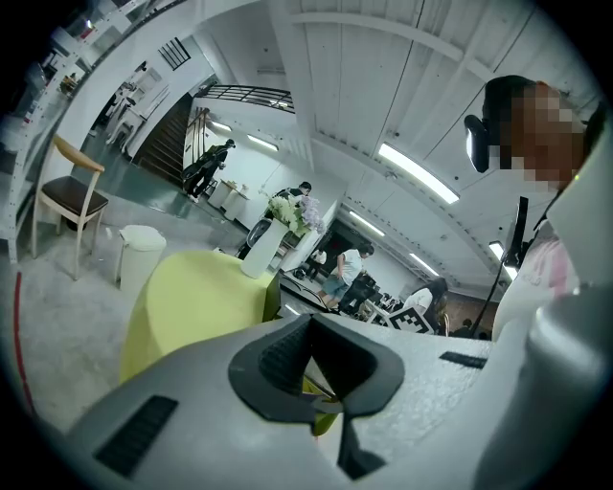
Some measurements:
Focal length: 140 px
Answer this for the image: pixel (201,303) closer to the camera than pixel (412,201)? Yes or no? Yes
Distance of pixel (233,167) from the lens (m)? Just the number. 3.98
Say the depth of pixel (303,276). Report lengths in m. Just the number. 4.40
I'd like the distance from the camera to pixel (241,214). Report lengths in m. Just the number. 3.83
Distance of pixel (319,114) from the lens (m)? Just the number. 2.08
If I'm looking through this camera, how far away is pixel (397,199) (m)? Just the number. 2.86
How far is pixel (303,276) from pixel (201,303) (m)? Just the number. 4.23
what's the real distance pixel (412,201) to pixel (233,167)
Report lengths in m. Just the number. 5.00
